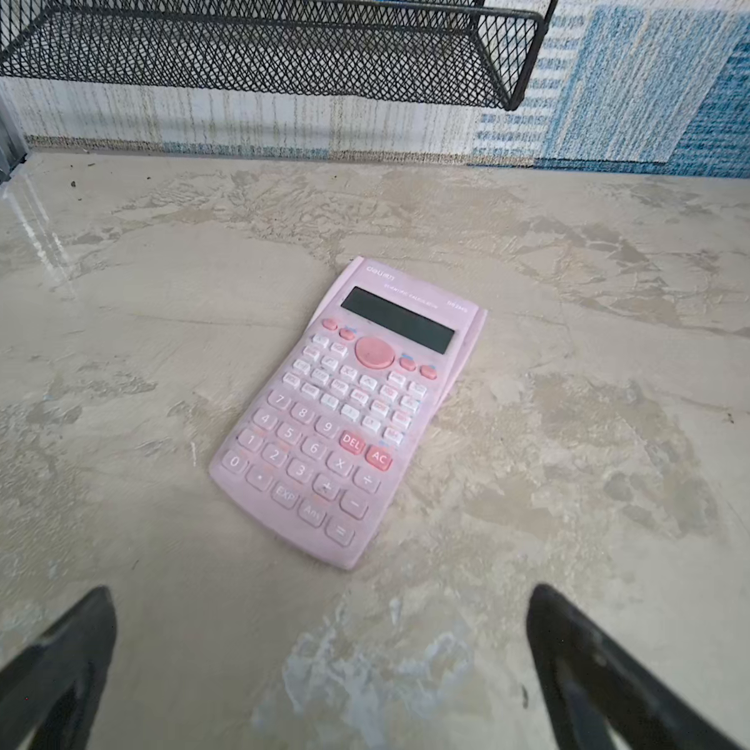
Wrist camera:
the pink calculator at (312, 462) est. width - 0.075m
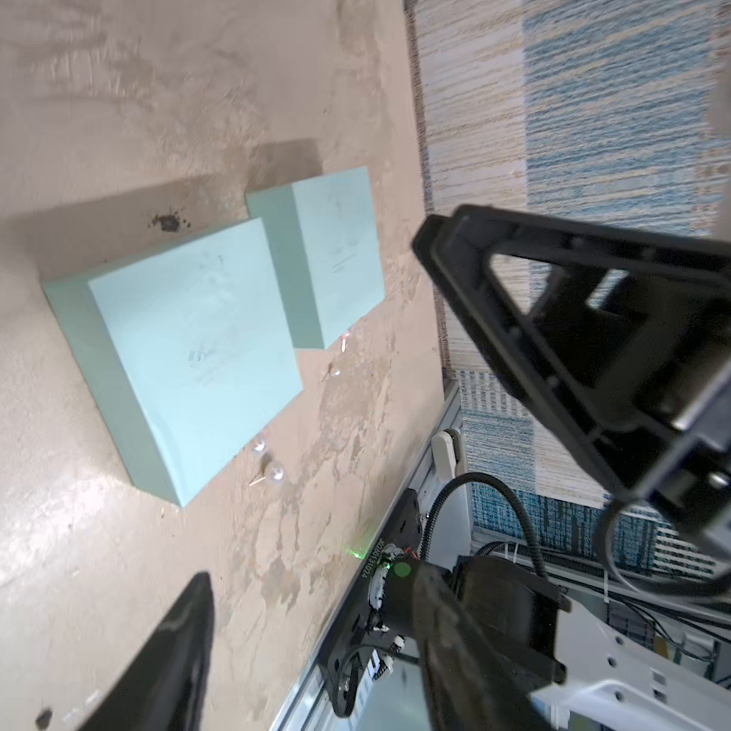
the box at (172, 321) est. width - 0.093m
